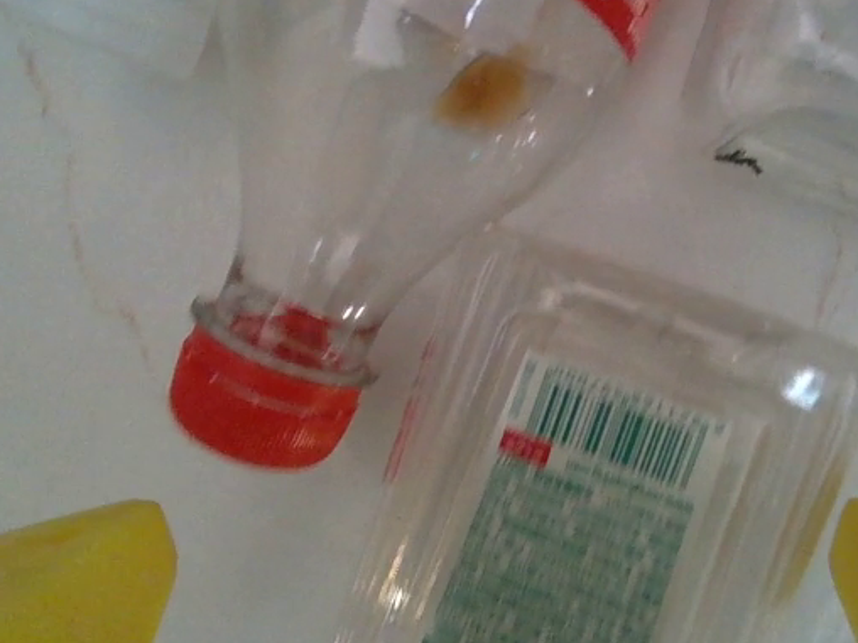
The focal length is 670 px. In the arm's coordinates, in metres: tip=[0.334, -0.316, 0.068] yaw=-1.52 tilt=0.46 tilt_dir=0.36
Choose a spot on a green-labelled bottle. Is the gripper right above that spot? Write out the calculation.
Green-labelled bottle: pixel (625, 525)
Spot straight below the gripper: (501, 534)
Offset right in the picture: about 0.016 m
Offset up in the picture: about 0.005 m
Picture right, in the arm's axes = (cos(yaw), sin(yaw)) = (cos(-1.52), sin(-1.52)) = (0.051, -0.999)
Picture up, in the arm's axes = (-sin(yaw), cos(yaw)) = (0.999, 0.051)
Move = offset right * picture right + offset up * picture up = 0.016 * (0.051, -0.999) + 0.005 * (0.999, 0.051) = (0.006, -0.016) m
Goal = tip + move = (0.334, -0.316) + (0.006, -0.016) = (0.340, -0.332) m
Length of the move = sqrt(0.006^2 + (-0.016)^2) = 0.017 m
Lined up (within 0.02 m)? 0.017 < 0.02, so yes
